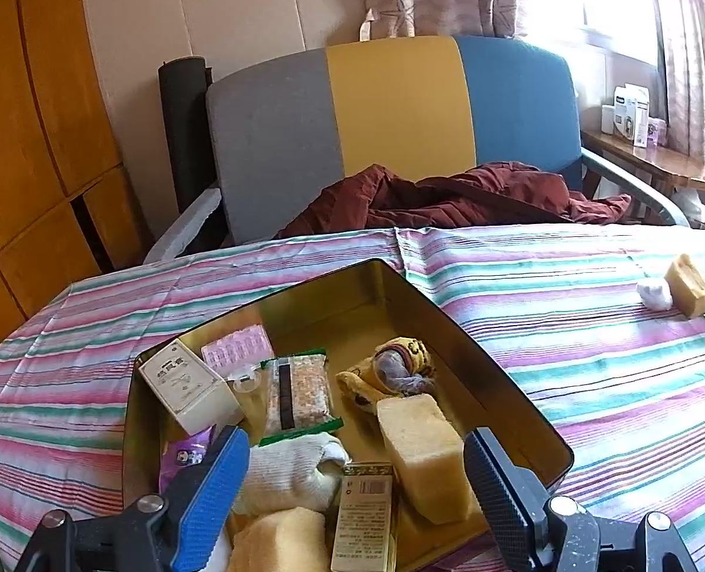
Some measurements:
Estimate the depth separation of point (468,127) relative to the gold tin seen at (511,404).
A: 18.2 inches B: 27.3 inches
B
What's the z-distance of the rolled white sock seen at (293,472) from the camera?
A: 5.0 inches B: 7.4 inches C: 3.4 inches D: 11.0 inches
B
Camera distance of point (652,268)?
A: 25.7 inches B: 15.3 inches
B
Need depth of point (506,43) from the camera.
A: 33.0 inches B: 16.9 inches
A
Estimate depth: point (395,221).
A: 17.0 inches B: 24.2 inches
B
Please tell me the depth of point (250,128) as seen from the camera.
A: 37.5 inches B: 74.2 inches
A
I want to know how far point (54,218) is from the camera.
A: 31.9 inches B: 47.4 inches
A
